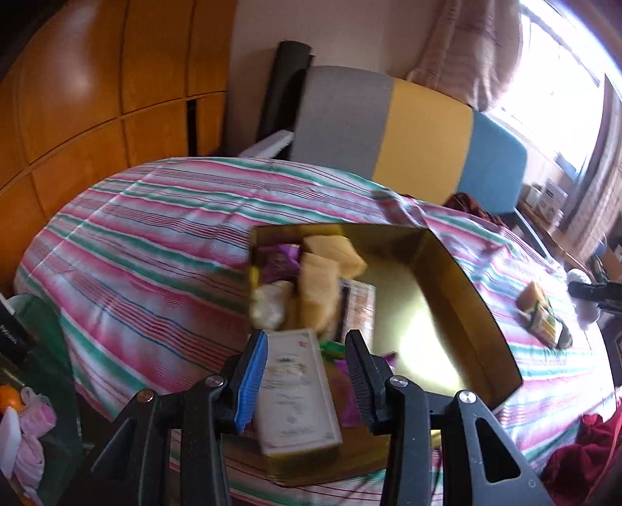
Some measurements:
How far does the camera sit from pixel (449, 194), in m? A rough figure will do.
0.88 m
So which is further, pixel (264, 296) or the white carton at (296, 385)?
pixel (264, 296)
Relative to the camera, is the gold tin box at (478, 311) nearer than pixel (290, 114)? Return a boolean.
true
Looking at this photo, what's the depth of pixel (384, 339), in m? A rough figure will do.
0.25 m
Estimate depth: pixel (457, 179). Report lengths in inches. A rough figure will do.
33 in
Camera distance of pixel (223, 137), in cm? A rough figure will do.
118 cm
